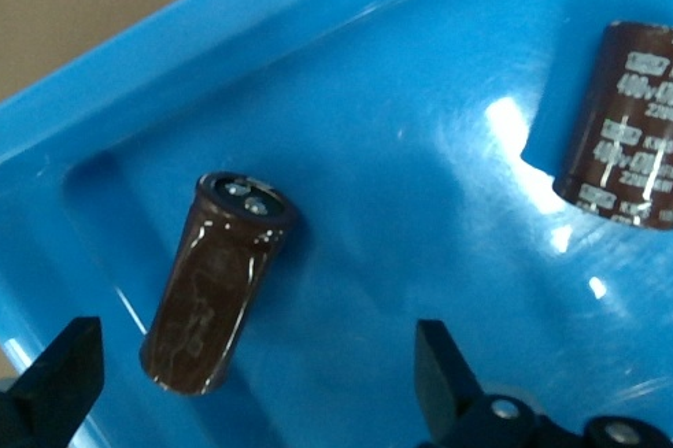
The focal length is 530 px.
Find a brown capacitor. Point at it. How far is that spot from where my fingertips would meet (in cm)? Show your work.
Where the fingertips would meet: at (258, 349), depth ≈ 16.4 cm
Brown capacitor: at (215, 281), depth ≈ 14.3 cm
Ahead = object depth − fingertip depth = 14.3 − 16.4 = -2.1 cm
Right of the fingertips ≈ -1.0 cm
Down from the fingertips ≈ -2.6 cm
Straight-line distance = √(ahead² + right² + down²) = √((-2.1)² + (-1.0)² + (-2.6)²) = 3.5 cm
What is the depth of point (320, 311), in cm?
17.3
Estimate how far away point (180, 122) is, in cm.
16.1
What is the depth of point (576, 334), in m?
0.16
